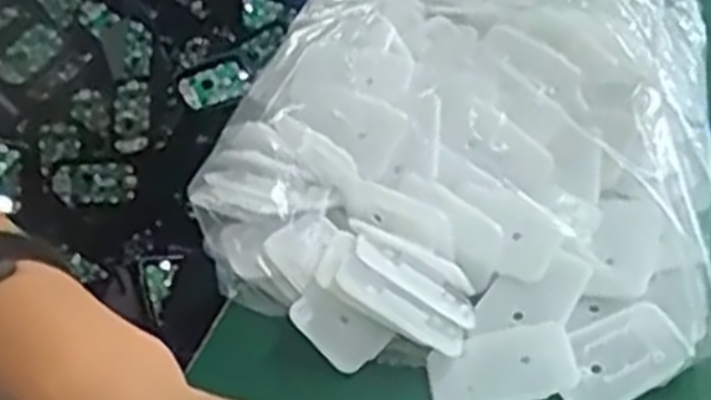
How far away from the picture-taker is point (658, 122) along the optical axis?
0.517m

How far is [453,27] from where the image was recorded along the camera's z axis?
0.593 m

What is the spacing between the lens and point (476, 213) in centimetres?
50.6

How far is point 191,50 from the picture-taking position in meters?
0.889

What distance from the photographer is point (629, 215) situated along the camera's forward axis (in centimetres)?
52.0

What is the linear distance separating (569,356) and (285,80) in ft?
0.785

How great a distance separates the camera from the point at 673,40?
606 mm

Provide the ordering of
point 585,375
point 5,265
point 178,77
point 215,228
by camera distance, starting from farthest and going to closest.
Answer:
point 178,77
point 215,228
point 585,375
point 5,265

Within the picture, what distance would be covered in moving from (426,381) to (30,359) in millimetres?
192

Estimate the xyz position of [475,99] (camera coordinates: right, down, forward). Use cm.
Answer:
(6.6, -5.4, 54.7)

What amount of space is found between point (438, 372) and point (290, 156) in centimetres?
14.1

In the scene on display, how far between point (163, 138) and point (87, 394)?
0.526 m

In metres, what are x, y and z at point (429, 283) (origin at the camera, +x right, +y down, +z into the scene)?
(0.036, 0.040, 0.481)

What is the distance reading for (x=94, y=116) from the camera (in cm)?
84.4

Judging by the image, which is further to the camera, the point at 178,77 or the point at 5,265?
the point at 178,77

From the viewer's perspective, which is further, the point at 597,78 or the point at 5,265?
the point at 597,78

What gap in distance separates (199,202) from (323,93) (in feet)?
0.312

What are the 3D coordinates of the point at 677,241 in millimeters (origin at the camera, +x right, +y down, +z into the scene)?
(162, 21, 489)

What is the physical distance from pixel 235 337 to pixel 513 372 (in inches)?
5.60

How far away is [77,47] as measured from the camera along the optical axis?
0.885 m

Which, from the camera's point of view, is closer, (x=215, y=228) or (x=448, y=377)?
(x=448, y=377)

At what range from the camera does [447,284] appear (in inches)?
19.40

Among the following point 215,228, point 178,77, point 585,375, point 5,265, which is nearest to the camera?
point 5,265
